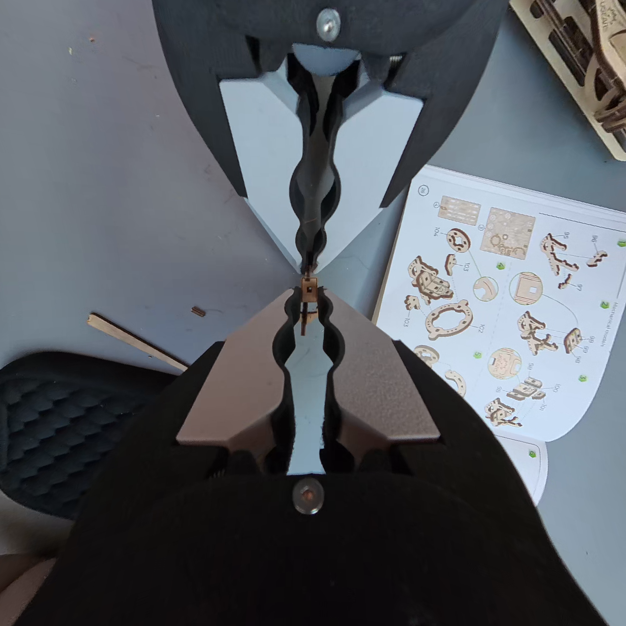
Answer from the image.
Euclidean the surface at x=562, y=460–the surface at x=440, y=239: 18.4 centimetres
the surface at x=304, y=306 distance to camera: 15.5 centimetres
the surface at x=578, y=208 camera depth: 15.7 centimetres
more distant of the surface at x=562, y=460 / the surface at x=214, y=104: the surface at x=562, y=460
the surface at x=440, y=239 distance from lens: 16.0 centimetres
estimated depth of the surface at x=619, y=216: 15.6 centimetres
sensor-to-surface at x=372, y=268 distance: 17.1 centimetres
